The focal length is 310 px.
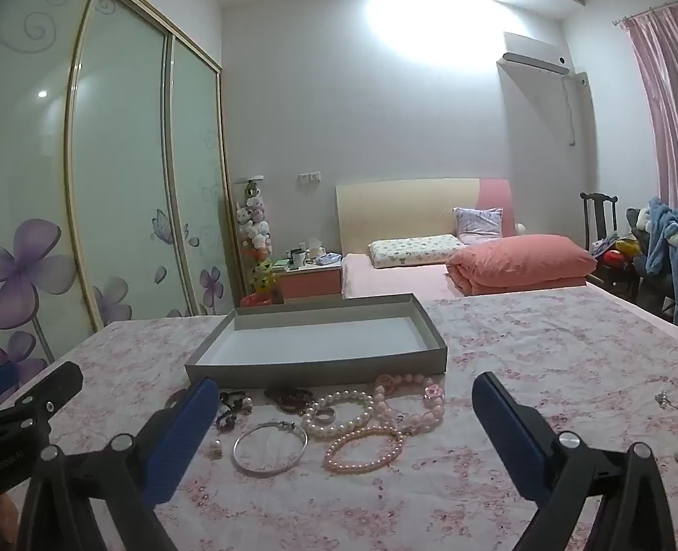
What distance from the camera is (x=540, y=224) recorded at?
2.360m

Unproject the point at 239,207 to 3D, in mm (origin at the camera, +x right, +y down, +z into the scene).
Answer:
(-763, -523, 2224)

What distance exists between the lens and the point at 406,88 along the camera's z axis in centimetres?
215.8

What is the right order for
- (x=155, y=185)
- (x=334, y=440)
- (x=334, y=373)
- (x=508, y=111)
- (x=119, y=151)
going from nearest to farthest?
(x=334, y=440), (x=334, y=373), (x=119, y=151), (x=155, y=185), (x=508, y=111)

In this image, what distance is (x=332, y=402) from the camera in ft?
1.025

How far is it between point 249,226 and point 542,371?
86.97 inches

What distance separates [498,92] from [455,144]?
0.734m

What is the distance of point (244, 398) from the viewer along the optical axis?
31.3cm

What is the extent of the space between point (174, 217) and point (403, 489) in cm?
177.4

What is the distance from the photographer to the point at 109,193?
3.369 ft

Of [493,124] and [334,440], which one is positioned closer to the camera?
[334,440]

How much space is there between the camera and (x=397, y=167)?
2.321 metres

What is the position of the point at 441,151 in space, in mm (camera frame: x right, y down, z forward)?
(829, -1027, 2273)

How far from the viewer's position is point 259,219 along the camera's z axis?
7.398 ft

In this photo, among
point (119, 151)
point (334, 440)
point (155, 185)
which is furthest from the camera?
point (155, 185)

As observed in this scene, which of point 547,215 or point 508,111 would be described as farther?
point 547,215

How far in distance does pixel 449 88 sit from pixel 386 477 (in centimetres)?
276.3

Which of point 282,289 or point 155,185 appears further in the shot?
point 282,289

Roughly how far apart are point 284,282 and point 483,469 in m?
2.087

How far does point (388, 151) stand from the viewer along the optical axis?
2293mm

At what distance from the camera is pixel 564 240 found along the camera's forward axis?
1.244 metres

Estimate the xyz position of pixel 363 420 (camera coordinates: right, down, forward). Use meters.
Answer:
(0.023, 0.140, 0.272)

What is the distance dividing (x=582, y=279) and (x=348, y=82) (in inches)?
86.61
